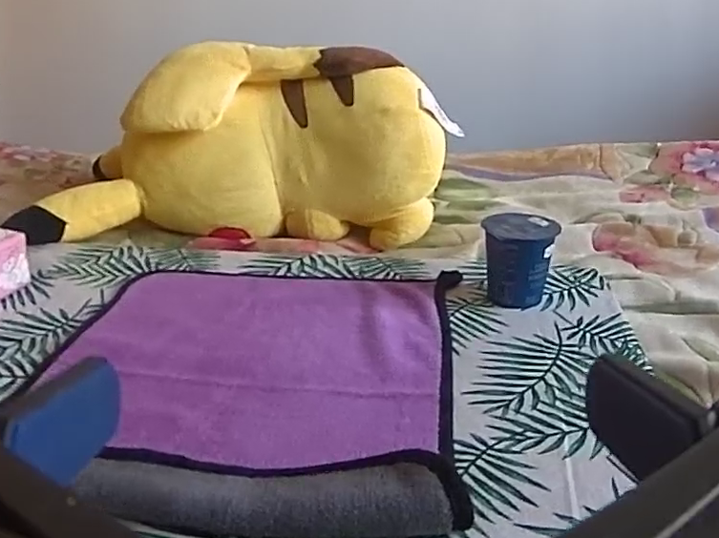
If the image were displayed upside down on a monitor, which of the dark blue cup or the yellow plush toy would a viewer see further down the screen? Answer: the yellow plush toy
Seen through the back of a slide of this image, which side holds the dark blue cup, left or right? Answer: left
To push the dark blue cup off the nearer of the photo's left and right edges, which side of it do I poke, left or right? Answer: left
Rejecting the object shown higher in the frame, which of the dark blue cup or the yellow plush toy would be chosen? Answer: the dark blue cup
